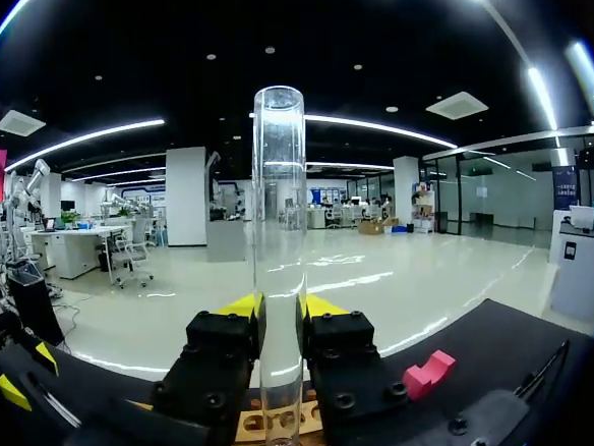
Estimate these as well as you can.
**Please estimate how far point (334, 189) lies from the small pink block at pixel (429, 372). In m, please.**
6.277 meters

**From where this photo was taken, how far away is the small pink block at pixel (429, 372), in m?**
0.211 meters

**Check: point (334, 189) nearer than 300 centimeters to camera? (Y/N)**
N

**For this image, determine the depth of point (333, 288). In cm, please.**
253.1 centimeters

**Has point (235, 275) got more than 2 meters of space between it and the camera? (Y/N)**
Y

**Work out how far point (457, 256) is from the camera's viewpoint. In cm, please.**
321.7 centimeters

